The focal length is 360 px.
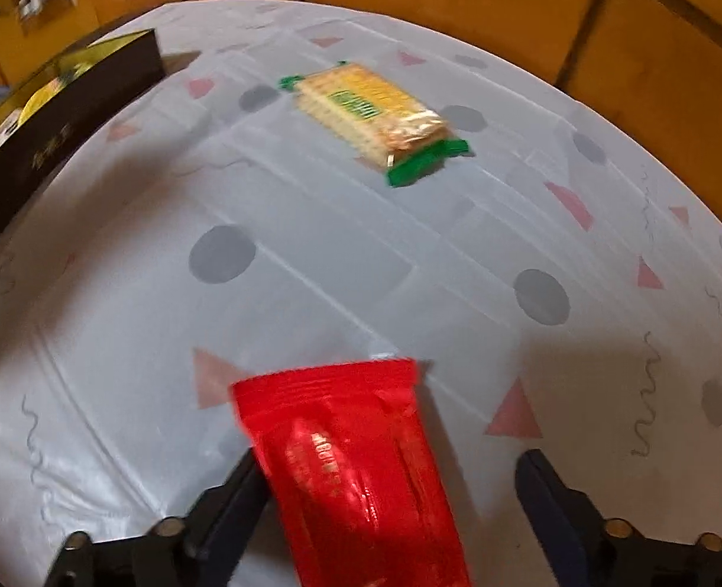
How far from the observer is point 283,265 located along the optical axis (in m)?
0.151

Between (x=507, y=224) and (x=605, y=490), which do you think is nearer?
(x=605, y=490)

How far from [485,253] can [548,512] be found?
118mm

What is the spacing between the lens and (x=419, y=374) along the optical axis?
0.132 meters

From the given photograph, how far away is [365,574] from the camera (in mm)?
81

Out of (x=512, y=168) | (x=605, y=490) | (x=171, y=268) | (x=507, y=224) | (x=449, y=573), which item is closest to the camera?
(x=449, y=573)

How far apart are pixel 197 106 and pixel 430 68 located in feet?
0.583

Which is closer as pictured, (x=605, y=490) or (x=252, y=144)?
(x=605, y=490)

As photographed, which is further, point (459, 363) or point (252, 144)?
point (252, 144)

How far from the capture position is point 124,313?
0.136 m

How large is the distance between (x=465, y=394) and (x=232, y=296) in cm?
10.0

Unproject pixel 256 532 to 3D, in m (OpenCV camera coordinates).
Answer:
(-0.037, 0.078, 0.099)

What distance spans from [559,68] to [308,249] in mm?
327

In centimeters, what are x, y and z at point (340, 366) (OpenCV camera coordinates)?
(-0.6, 2.3, 11.1)

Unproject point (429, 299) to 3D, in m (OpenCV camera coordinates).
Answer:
(0.028, 0.002, 0.148)

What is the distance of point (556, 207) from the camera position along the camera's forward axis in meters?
0.183

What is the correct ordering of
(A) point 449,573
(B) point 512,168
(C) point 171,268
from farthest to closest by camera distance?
(B) point 512,168
(C) point 171,268
(A) point 449,573

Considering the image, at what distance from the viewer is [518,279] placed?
0.157 m

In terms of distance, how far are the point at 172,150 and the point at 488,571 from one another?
26.5 cm

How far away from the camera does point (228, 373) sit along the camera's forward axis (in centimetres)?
12.7

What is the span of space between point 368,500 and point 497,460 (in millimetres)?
55

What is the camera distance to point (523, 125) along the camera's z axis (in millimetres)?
220

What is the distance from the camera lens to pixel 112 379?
12.2 cm
